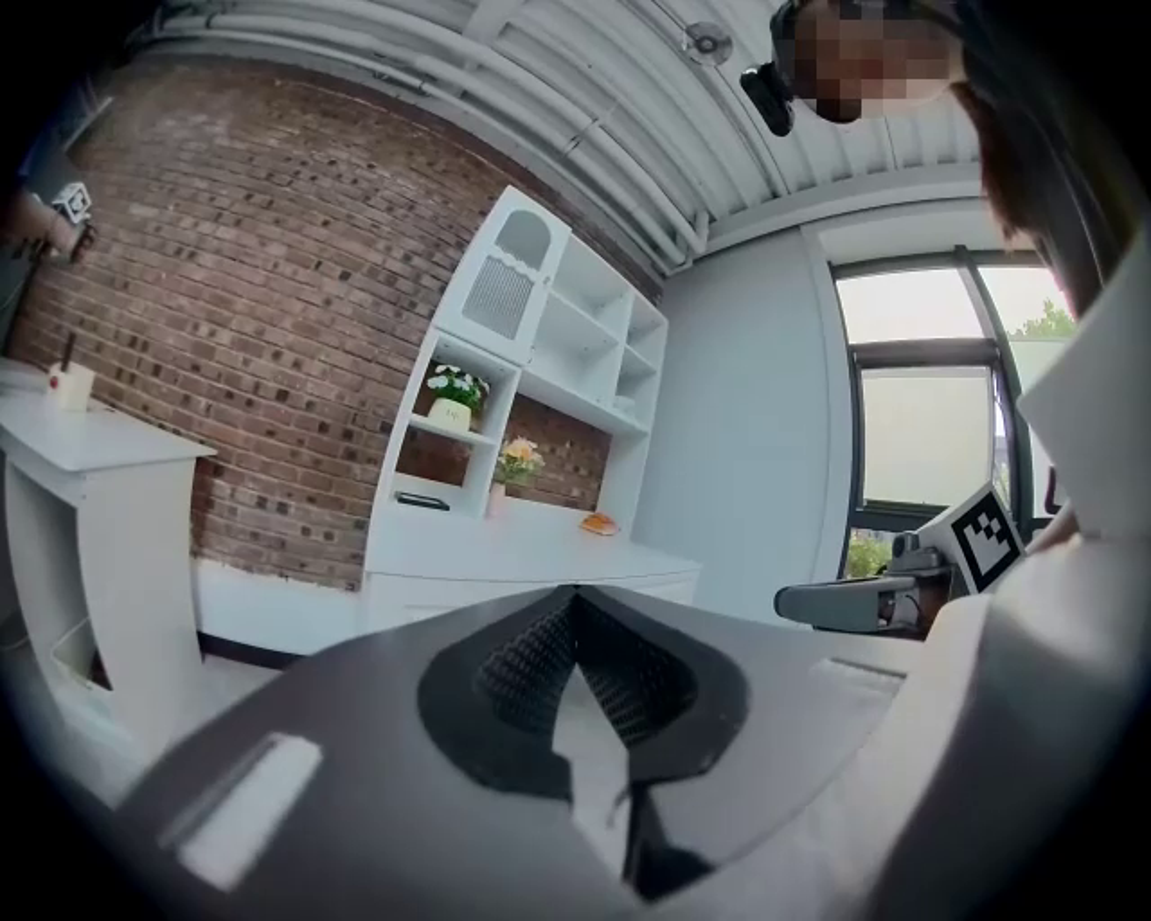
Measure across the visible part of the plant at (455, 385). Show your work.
Actual size ≈ 15.3 cm
Edges: (435, 376), (483, 398)
Size in pixels = √((483 - 435)² + (398 - 376)²) = 53 px
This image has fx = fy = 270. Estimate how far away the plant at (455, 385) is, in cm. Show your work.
Distance from the camera = focal length · actual size / size in pixels = 270 · 15.3 / 53 = 77.9 cm
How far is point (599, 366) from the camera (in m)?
1.181
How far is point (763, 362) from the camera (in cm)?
121.9
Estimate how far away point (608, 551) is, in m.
0.860
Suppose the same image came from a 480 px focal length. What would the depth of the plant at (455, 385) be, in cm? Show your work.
Distance from the camera = focal length · actual size / size in pixels = 480 · 15.3 / 53 = 138.6 cm
